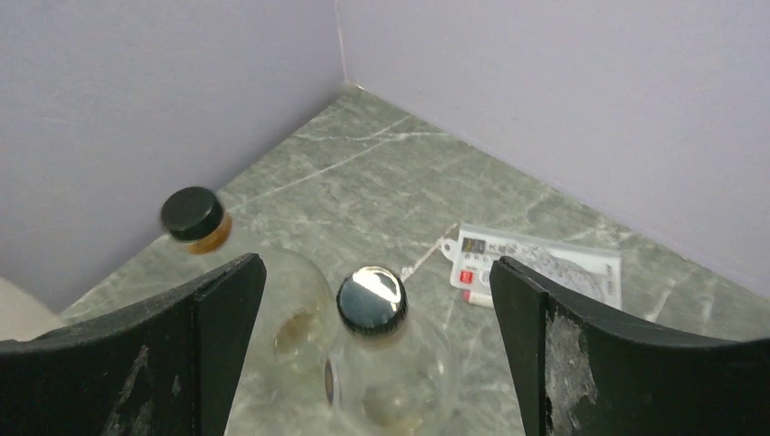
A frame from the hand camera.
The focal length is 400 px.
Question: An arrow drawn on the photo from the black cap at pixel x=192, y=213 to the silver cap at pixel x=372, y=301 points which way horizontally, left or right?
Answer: right

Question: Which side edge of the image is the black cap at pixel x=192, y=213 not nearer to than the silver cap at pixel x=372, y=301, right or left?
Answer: right

